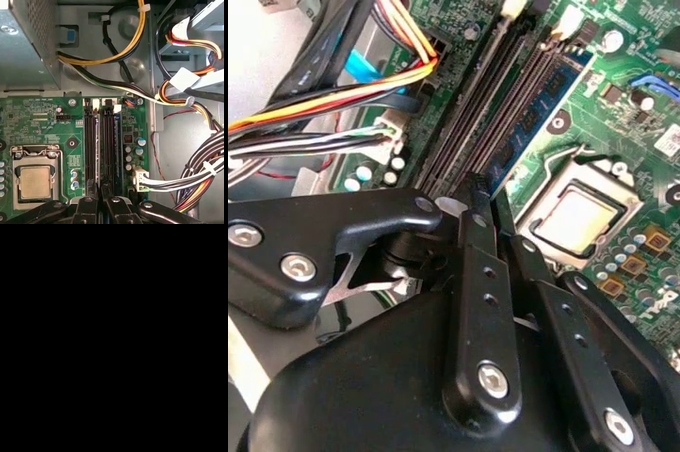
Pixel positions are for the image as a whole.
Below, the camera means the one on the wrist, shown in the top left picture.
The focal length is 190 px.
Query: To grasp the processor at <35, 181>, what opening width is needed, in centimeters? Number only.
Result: 3.1
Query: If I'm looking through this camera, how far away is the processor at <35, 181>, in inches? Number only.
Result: 7.4
